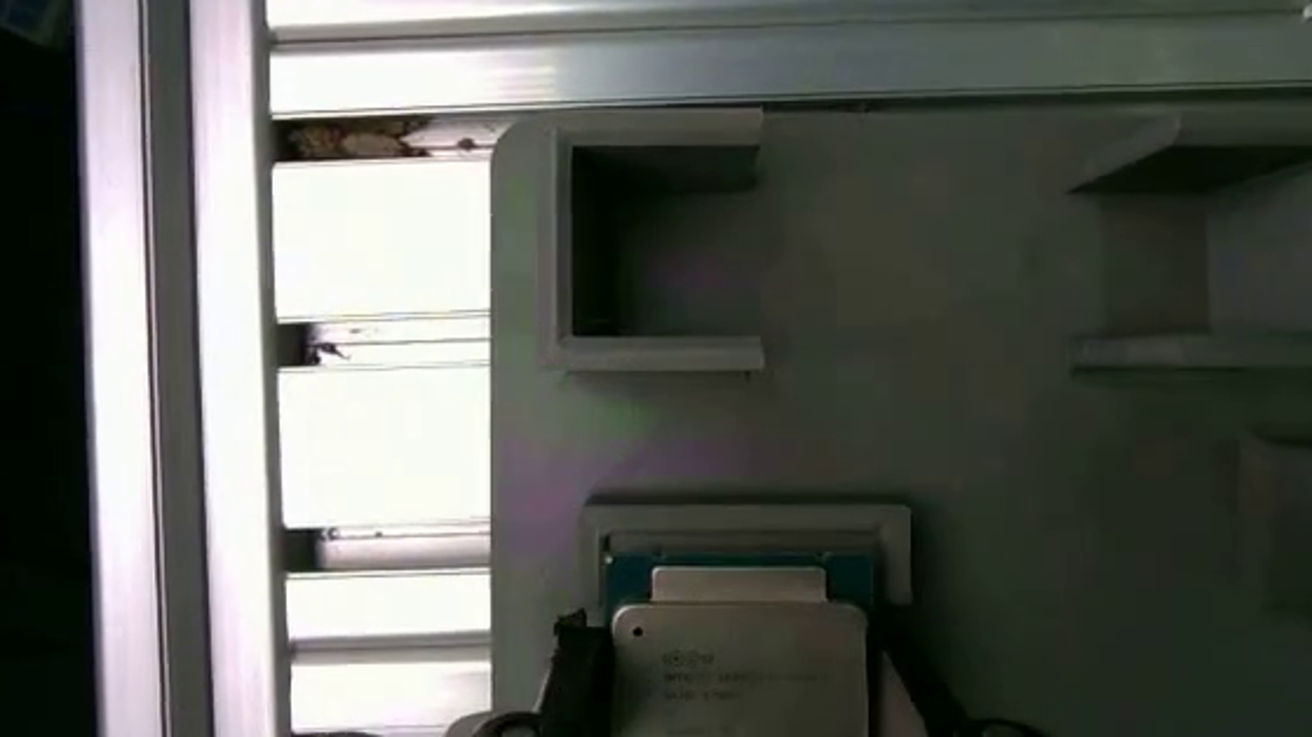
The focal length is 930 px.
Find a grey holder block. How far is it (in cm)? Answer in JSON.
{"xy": [1245, 219], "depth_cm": 16.2}
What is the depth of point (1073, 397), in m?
0.17
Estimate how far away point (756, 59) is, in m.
0.18
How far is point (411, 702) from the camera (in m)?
0.18
